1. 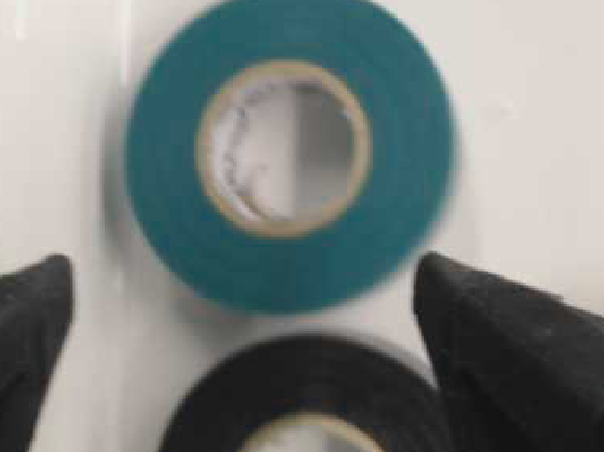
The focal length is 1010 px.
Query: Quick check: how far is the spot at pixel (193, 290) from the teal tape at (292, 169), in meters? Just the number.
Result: 0.037
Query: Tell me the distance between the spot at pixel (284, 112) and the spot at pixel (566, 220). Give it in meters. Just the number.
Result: 0.063
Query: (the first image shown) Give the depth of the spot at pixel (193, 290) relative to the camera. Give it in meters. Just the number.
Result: 0.208
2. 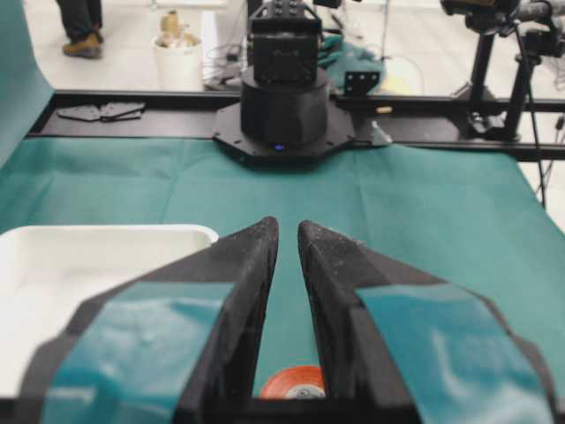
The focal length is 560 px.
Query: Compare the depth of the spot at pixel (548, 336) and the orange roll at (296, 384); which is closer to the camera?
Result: orange roll at (296, 384)
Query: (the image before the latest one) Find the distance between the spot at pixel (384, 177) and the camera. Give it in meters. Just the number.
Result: 0.202
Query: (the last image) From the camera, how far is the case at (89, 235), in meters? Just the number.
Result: 0.567
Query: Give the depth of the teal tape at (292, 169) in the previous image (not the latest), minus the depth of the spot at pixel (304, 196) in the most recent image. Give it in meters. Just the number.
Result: -0.495
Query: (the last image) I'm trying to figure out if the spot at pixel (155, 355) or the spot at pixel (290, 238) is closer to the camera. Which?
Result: spot at pixel (155, 355)
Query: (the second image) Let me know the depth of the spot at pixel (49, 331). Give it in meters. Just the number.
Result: 0.508
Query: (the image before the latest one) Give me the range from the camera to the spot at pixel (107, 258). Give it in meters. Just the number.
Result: 0.230
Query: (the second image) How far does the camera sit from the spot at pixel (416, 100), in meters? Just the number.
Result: 0.949
